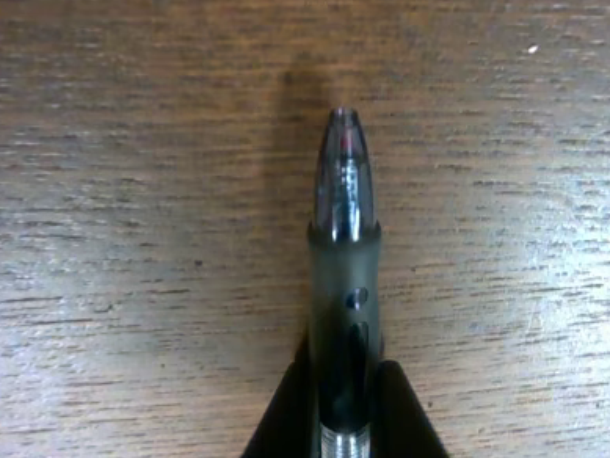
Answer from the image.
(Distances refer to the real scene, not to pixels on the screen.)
**How far does the spot at pixel <300, 316> sit from the spot at pixel <76, 204>?**
0.042 m

**What is the direct line distance between the spot at pixel <10, 345> and the spot at pixel <134, 350>?**
0.021 m

**Not the pixel distance, the real one: how far is the spot at pixel <596, 425> from the spot at pixel <54, 234>?**
0.120 m

**Is the spot at pixel <76, 204> nearer to the point the photo was taken from than the spot at pixel <596, 425>? (yes/no)**
Yes

**What's the distance to the spot at pixel <300, 316> from the camera position?**
0.094 m

